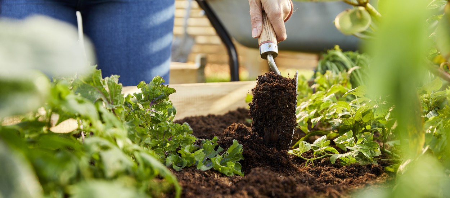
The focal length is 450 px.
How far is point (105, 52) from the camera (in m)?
1.338
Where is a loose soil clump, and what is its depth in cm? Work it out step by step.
Pixel: (274, 109)
Endpoints: (272, 72), (277, 149)
Size in the image = √((277 − 272)² + (149 − 72)²) = 77 px
Physical size ≈ 14.5 cm
Distance from the camera = focal length × physical size / size in the image = 450 × 14.5 / 77 = 84.7 cm
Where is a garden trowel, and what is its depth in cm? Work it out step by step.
Pixel: (269, 55)
Endpoints: (265, 12), (275, 142)
Size in the image = √((275 − 265)² + (142 − 12)²) = 130 px
Physical size ≈ 26.0 cm
Distance from the camera = focal length × physical size / size in the image = 450 × 26.0 / 130 = 90.0 cm
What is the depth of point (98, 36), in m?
1.329
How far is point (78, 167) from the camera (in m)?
0.533
